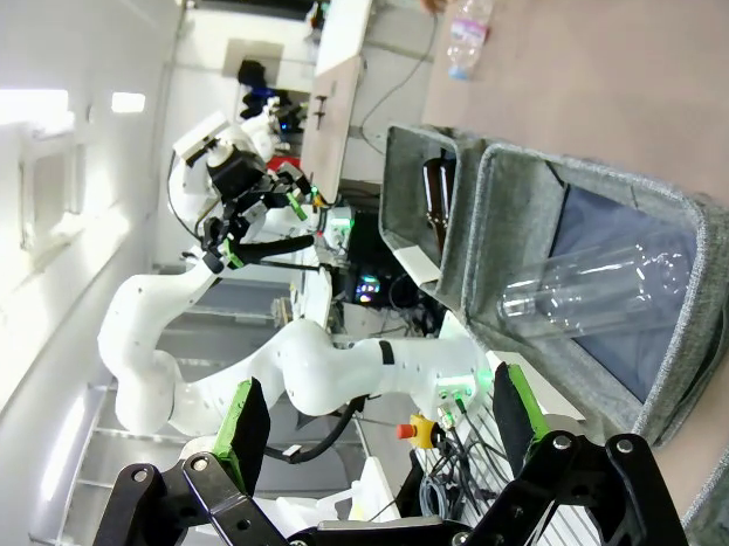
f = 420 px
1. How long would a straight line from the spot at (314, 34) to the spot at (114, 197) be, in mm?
3215 mm
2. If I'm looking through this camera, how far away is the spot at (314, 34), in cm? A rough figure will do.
493 cm
